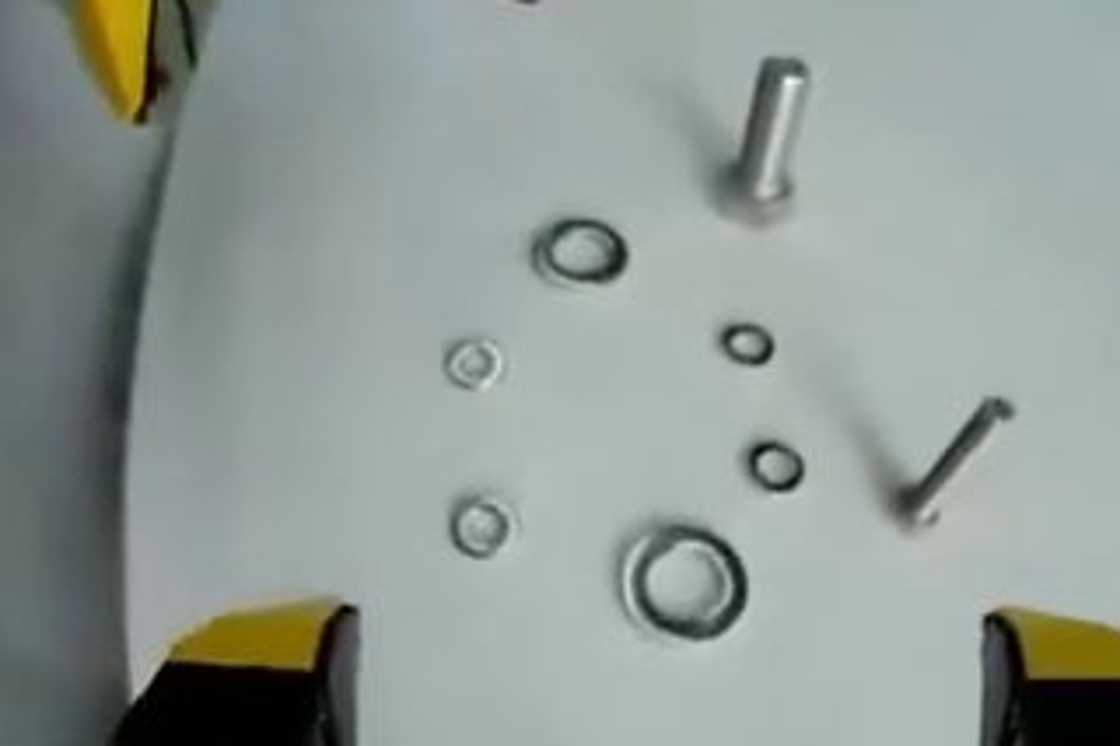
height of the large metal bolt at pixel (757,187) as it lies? about 0.064 m
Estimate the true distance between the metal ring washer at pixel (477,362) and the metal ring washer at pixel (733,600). about 0.109 m
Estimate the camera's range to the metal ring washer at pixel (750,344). about 0.251 m
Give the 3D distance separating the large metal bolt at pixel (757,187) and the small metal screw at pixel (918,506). about 0.137 m
